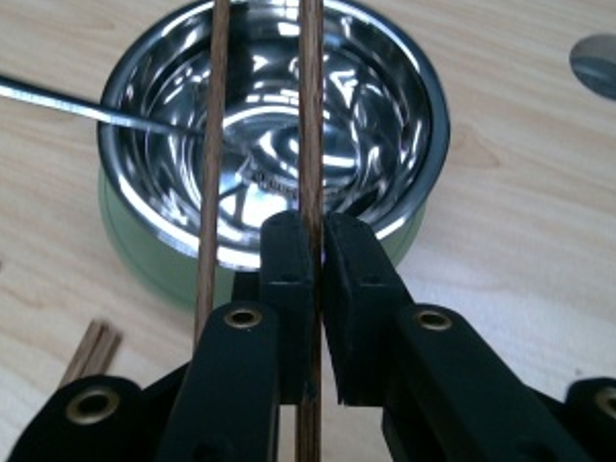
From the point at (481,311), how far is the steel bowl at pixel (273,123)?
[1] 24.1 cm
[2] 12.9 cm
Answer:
[2] 12.9 cm
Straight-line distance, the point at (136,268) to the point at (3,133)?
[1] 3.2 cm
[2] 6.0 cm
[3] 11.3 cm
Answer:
[3] 11.3 cm
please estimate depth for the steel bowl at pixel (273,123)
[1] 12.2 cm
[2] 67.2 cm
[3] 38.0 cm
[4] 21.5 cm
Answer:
[4] 21.5 cm
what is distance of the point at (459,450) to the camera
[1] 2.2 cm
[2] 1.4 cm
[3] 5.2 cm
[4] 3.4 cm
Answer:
[3] 5.2 cm
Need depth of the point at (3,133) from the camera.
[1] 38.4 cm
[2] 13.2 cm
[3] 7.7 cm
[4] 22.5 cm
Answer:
[4] 22.5 cm
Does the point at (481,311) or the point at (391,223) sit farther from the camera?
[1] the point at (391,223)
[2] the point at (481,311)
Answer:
[2] the point at (481,311)
